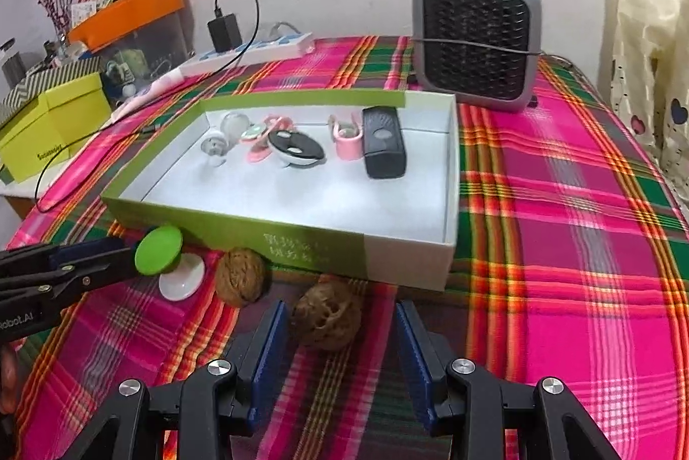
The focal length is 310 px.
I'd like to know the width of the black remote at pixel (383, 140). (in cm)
About 2.6 cm, judging by the image.

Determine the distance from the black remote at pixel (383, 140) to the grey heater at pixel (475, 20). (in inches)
Around 5.6 in.

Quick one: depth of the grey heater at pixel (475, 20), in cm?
Its depth is about 19.3 cm.

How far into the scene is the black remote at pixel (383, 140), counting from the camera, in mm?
Close to 193 mm.

